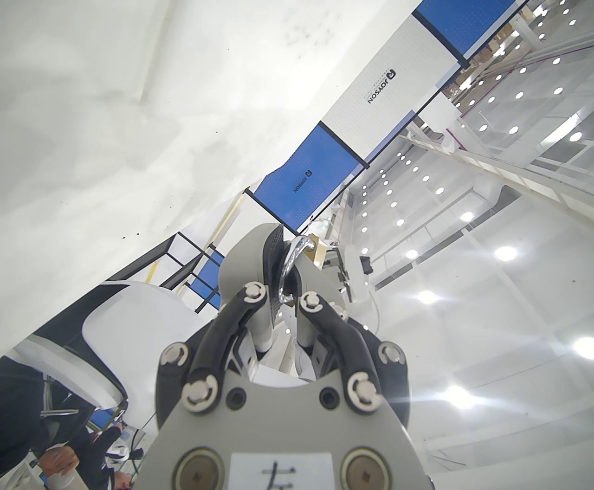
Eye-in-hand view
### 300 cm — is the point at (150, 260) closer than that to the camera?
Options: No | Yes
Yes

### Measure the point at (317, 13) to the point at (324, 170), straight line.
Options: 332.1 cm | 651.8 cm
332.1 cm

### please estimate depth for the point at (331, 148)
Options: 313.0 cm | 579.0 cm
313.0 cm

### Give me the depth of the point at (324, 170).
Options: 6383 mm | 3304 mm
3304 mm

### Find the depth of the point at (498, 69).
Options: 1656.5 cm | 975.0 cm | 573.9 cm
573.9 cm

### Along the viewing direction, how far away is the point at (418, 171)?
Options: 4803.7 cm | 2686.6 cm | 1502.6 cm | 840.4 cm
840.4 cm

